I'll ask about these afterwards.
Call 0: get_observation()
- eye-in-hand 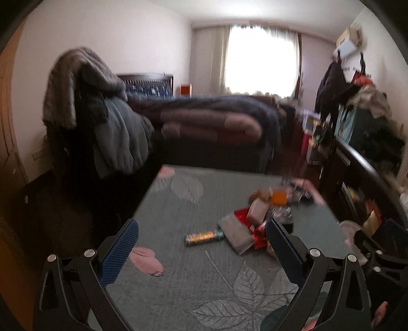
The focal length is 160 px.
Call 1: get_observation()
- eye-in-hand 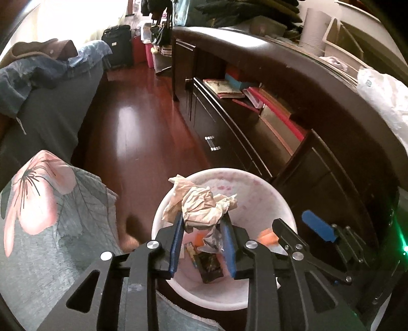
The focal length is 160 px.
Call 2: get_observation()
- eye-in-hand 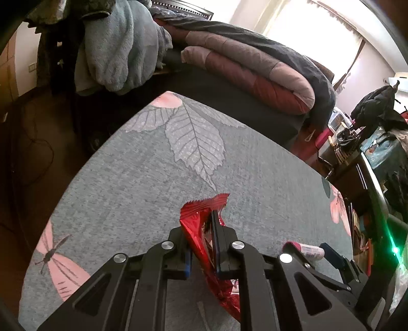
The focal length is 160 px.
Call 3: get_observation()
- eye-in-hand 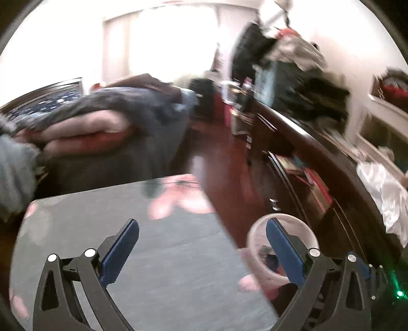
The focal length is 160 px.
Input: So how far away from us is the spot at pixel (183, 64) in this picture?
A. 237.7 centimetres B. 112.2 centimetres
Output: A
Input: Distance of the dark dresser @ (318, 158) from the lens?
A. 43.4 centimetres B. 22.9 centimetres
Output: A
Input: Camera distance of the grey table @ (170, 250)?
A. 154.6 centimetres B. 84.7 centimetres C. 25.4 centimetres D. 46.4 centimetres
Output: C
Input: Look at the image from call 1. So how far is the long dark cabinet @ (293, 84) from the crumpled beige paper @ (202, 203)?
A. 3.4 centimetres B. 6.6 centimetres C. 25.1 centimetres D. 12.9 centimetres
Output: C
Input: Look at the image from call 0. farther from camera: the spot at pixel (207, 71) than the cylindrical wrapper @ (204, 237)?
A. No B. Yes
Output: B
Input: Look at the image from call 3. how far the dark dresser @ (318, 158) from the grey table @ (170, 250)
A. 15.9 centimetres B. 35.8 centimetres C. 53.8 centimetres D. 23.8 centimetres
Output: C
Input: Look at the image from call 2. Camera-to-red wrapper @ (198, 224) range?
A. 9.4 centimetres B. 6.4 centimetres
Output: A
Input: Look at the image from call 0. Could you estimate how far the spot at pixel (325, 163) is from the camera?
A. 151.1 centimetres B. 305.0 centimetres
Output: A
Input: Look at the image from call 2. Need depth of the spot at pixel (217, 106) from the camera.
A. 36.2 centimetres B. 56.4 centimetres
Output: B
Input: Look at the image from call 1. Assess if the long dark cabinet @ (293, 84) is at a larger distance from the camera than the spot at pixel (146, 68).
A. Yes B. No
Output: B
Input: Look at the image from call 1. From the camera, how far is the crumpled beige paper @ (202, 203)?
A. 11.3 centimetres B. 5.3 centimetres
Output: A
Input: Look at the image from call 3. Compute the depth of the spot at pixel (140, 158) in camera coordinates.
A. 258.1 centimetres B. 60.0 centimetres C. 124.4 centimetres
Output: B
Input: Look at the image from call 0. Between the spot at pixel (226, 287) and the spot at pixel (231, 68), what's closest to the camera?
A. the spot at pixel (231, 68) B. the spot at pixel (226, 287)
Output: B
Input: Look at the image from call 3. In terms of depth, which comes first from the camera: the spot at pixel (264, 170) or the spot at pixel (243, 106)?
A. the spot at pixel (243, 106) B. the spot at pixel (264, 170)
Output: B
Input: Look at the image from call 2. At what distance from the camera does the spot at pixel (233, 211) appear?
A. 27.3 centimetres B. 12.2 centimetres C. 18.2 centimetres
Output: C
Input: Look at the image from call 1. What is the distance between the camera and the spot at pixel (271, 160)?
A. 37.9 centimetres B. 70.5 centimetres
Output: A
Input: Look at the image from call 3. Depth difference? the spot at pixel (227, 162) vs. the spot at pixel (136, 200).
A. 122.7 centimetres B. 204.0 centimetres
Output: A
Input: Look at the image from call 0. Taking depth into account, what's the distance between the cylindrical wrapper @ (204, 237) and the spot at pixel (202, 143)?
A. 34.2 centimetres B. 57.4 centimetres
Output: B
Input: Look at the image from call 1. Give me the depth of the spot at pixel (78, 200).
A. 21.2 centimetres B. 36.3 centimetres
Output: A
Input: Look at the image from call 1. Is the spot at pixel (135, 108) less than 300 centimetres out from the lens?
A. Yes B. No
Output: A
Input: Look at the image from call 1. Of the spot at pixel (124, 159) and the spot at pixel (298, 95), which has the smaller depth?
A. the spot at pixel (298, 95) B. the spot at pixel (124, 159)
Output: A
